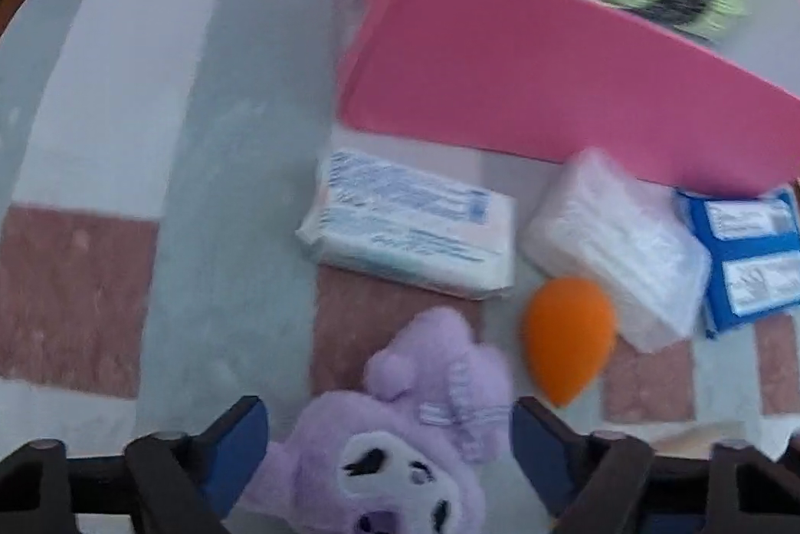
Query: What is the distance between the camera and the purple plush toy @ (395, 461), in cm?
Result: It's about 15.7 cm away.
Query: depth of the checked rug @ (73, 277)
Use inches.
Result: It's roughly 7.6 in from the lens.
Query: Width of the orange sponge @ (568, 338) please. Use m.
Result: Roughly 0.046 m.
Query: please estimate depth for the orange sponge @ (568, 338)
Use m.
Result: Roughly 0.219 m from the viewpoint.
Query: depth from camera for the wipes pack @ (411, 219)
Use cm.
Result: Depth: 21.9 cm.
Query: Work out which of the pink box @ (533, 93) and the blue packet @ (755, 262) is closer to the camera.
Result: Closer: the pink box
